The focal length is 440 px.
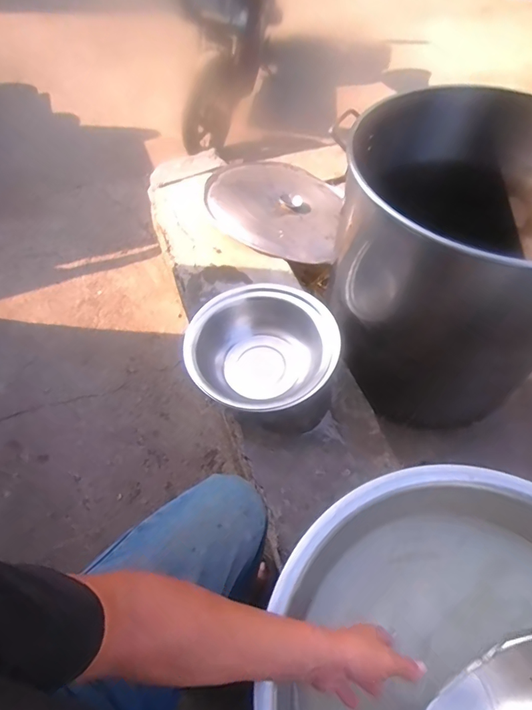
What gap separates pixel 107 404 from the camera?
1.168 m

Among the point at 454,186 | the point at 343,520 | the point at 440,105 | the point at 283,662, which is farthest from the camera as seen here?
the point at 454,186

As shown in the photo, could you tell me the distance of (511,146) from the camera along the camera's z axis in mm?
894

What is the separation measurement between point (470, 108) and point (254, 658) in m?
0.842

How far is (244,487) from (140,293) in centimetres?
98.7

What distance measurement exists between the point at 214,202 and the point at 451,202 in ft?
1.953

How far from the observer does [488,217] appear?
868 mm

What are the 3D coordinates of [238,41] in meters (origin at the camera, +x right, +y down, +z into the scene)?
(-0.099, -1.114, 1.557)

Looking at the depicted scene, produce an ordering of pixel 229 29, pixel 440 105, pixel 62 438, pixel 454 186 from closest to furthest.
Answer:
1. pixel 440 105
2. pixel 454 186
3. pixel 62 438
4. pixel 229 29

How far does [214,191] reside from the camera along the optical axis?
1188 millimetres

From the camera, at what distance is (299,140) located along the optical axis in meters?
2.011

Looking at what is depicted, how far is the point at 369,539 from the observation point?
0.636 m

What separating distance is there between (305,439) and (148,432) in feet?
1.622

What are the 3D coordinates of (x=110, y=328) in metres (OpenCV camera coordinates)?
(-0.483, -0.082, 1.360)

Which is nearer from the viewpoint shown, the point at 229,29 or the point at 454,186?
the point at 454,186

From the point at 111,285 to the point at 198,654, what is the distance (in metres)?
1.238

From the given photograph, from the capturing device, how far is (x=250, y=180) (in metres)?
1.234

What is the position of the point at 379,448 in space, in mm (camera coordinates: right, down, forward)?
(199, 163, 765)

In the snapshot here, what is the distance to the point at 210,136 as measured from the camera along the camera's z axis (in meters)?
1.802

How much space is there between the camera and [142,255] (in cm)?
153.6

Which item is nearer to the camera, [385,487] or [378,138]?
[385,487]

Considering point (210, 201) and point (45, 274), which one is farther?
point (45, 274)

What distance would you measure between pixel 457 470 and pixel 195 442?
0.656 metres
